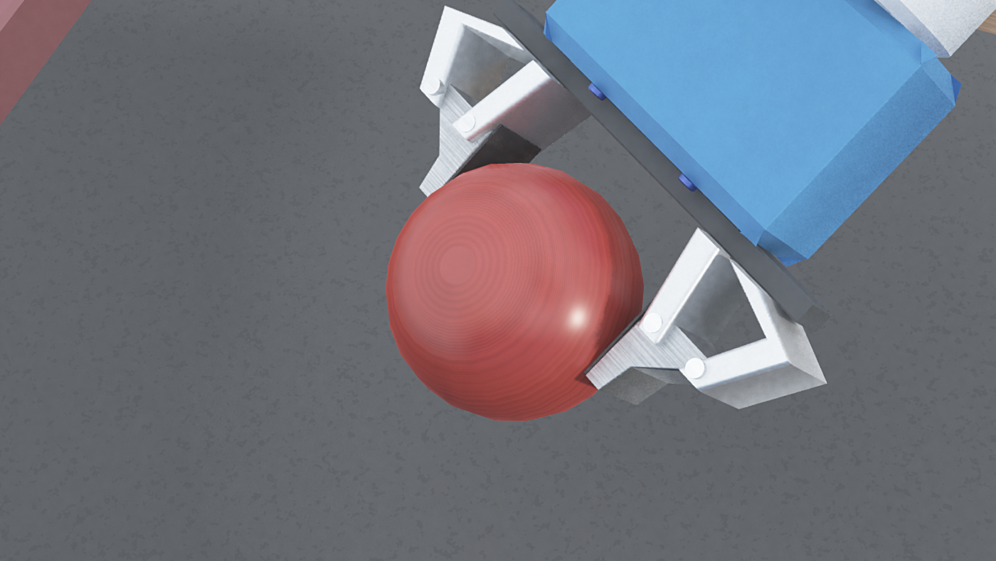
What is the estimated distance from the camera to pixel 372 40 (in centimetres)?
64.6

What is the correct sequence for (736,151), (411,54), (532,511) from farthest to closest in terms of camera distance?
(411,54), (532,511), (736,151)

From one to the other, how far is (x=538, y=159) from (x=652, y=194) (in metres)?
0.04

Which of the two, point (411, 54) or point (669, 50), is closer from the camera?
point (669, 50)

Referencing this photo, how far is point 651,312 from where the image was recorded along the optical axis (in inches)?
16.89

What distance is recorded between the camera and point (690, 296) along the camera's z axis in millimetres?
427

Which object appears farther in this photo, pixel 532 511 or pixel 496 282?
pixel 532 511

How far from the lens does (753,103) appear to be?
1.403 feet

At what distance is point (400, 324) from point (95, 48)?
0.806 ft

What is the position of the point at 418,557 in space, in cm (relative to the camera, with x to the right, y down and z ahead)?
(-2.2, 7.6, 52.8)

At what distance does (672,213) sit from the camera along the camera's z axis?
0.60 m

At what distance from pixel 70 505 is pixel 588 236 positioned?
0.623 feet

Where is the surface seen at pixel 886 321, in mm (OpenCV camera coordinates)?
(117, 12, 576)

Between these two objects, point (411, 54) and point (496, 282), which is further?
point (411, 54)

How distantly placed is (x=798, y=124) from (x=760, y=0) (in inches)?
1.26

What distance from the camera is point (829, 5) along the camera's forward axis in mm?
424

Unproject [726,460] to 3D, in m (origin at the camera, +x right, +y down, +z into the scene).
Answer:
(0.065, 0.051, 0.546)

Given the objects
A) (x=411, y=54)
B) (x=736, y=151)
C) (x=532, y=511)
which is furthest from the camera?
(x=411, y=54)

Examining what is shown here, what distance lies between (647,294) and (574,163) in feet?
0.18

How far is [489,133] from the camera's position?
18.26 inches

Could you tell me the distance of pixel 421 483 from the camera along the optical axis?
542 millimetres

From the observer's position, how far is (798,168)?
419 millimetres

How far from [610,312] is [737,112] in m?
0.05
